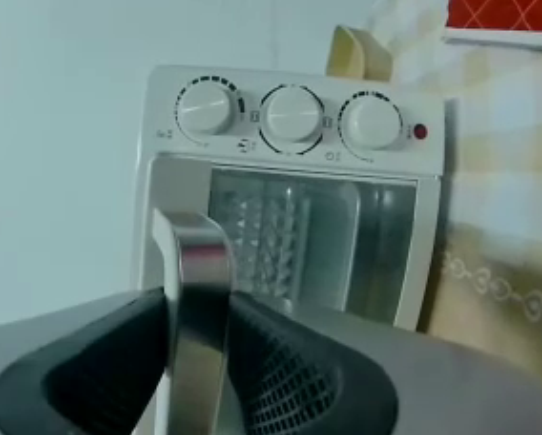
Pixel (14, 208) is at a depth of 21 inches.
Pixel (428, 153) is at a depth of 9 inches.
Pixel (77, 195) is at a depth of 22 inches.
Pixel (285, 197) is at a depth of 10 inches.
